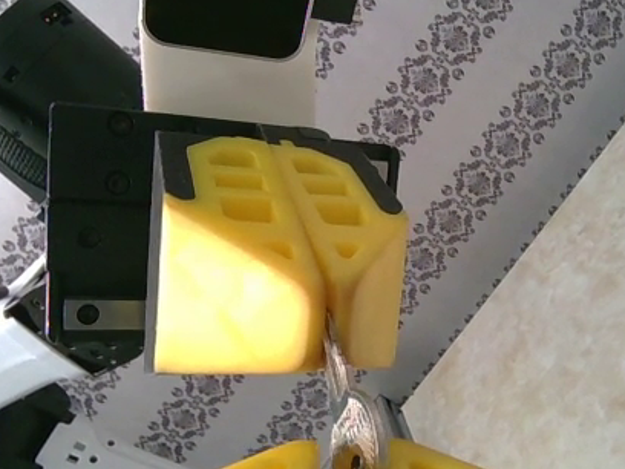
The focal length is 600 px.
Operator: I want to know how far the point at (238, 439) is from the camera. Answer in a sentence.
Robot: The depth of the point at (238, 439) is 81.7 centimetres.
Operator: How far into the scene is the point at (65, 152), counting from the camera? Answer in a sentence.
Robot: The camera sees the point at (65, 152) at a depth of 15.5 centimetres.
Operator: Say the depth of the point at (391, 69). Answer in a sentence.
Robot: The scene depth at the point at (391, 69) is 71.7 centimetres.
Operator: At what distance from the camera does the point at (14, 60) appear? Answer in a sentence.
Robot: The point at (14, 60) lies at roughly 21.3 centimetres from the camera.
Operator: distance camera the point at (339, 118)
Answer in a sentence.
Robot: The distance from the camera to the point at (339, 118) is 72.7 centimetres.
